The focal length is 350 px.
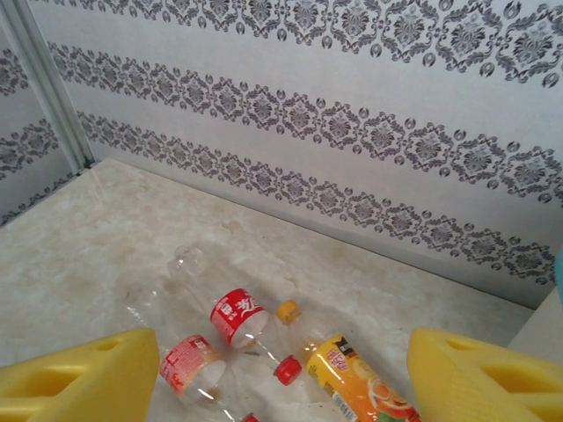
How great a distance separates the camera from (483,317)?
49.4 centimetres

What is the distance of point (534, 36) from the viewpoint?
0.330 m

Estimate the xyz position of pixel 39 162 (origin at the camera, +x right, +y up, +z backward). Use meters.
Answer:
(-0.502, 0.109, -0.708)

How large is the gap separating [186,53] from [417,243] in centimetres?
45.9

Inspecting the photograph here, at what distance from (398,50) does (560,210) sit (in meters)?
0.280

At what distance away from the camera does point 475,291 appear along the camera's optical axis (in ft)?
1.726

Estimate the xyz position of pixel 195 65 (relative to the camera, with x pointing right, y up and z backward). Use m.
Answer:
(-0.129, 0.225, -0.518)

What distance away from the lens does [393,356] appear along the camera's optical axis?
452 millimetres

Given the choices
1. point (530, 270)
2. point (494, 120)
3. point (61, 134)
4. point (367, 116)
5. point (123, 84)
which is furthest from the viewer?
point (61, 134)

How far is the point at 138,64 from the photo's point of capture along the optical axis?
562mm

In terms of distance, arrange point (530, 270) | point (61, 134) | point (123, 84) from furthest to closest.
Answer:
point (61, 134), point (123, 84), point (530, 270)

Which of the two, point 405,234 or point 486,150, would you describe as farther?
point 405,234

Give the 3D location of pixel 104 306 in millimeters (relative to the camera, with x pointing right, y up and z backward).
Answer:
(-258, -133, -500)

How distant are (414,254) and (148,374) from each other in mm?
537

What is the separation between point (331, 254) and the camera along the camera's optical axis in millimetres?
575

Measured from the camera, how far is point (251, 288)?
526 mm

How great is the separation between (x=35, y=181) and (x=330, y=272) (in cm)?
63.5

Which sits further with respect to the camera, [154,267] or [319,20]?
[154,267]

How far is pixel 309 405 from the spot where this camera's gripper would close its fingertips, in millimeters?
370

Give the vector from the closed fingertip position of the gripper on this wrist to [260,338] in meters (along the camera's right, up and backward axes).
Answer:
(-0.027, -0.121, -0.345)

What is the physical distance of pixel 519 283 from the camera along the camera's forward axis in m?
0.510

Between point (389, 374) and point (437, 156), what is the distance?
28.6 centimetres

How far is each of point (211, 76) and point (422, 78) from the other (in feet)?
0.978

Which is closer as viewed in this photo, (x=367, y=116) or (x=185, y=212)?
(x=367, y=116)

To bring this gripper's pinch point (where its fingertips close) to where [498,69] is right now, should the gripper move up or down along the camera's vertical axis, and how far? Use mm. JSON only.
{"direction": "up", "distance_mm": 188}

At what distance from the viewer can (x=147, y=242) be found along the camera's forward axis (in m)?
0.589

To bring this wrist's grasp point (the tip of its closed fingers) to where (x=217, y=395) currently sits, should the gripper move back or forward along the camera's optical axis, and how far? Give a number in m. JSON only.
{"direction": "forward", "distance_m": 0.305}
